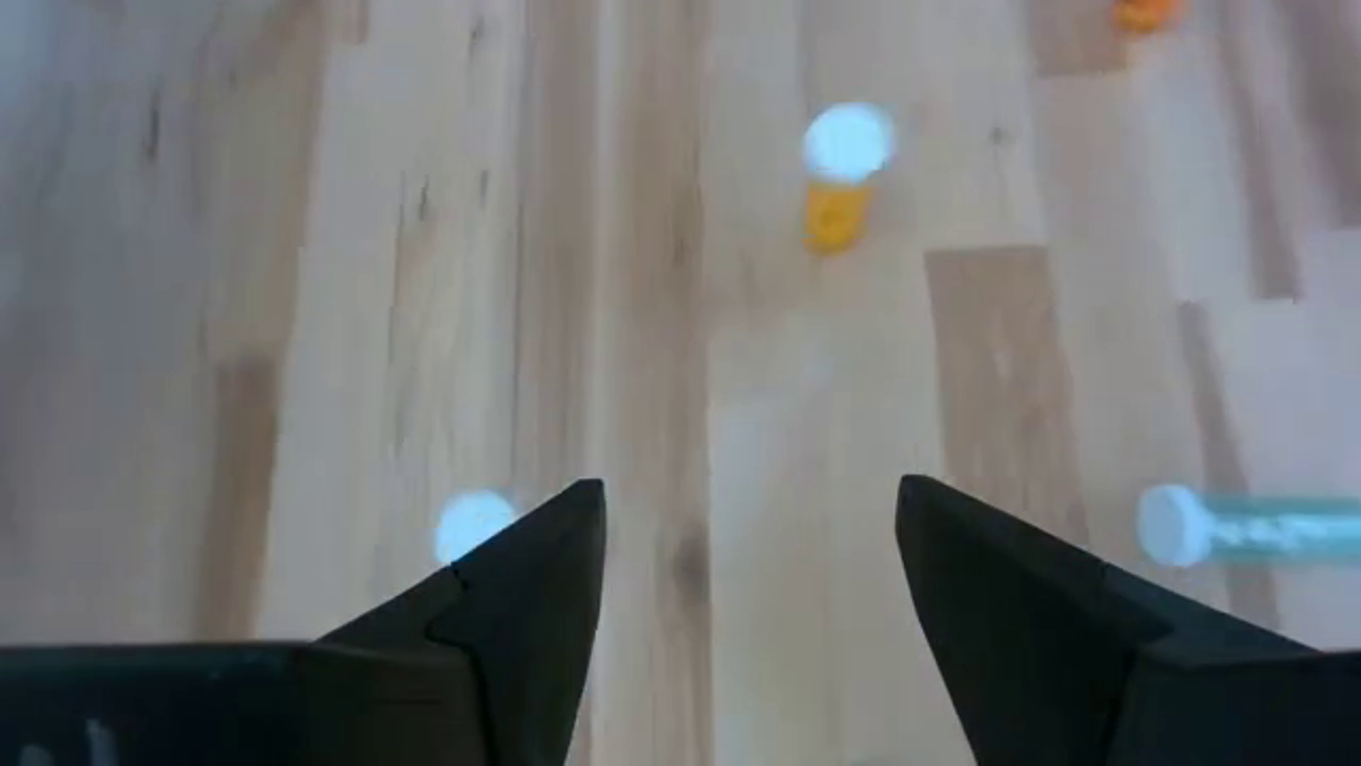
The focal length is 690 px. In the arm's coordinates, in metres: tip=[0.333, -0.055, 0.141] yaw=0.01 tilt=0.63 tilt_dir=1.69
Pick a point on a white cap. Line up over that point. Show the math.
White cap: at (847, 139)
Spot straight below the gripper: (750, 552)
Offset right in the picture ≈ 0.034 m
Offset up in the picture ≈ 0.124 m
Picture right, in the arm's axes = (cos(yaw), sin(yaw)) = (cos(0.01), sin(0.01)) = (1.000, 0.010)
Picture up, in the arm's axes = (-sin(yaw), cos(yaw)) = (-0.010, 1.000)
Move = offset right × picture right + offset up × picture up = 0.034 × (1.000, 0.010) + 0.124 × (-0.010, 1.000) = (0.033, 0.124) m
New position = tip + move = (0.333, -0.055) + (0.033, 0.124) = (0.366, 0.069) m
Length of the move = √(0.033² + 0.124²) = 0.128 m
Lined up to begin with (within 0.02 m)? 0.128 ≥ 0.02, so no
